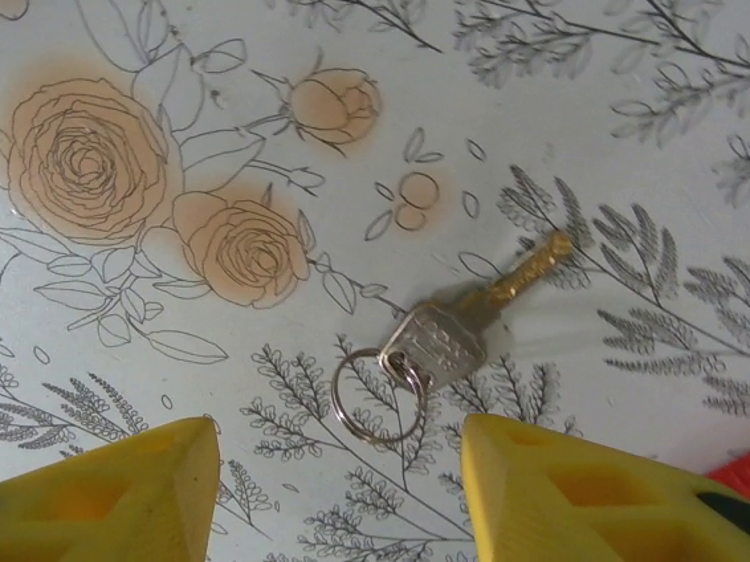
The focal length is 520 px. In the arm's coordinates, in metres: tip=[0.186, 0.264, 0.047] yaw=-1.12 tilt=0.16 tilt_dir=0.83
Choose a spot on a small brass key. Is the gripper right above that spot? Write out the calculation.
Small brass key: pixel (437, 346)
Spot straight below the gripper: (346, 345)
Gap right in the picture ≈ 0.022 m
Gap up in the picture ≈ 0.000 m
Picture right, in the arm's axes = (cos(yaw), sin(yaw)) = (cos(-1.12), sin(-1.12)) = (0.436, -0.900)
Picture up, in the arm's axes = (-sin(yaw), cos(yaw)) = (0.900, 0.436)
Move = gap right · picture right + gap up · picture up = 0.022 · (0.436, -0.900) + 0.000 · (0.900, 0.436) = (0.010, -0.020) m
Goal = tip + move = (0.186, 0.264) + (0.010, -0.020) = (0.196, 0.244) m
Distance to move = √(0.010² + (-0.020)²) = 0.022 m
Lined up (within 0.02 m)? 0.022 ≥ 0.02, so no
